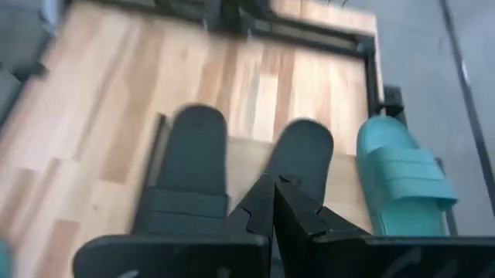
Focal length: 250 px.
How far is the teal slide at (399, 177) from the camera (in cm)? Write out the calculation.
True span ~ 9.6 cm
Edges: (364, 187), (439, 168)
Apparent span = sqrt((439 - 364)**2 + (187 - 168)**2) = 77 px
Depth = focal length * true span / apparent span = 250 * 9.6 / 77 = 31.2 cm
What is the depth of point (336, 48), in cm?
64.1
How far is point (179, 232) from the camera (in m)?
0.251
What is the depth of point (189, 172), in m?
0.298
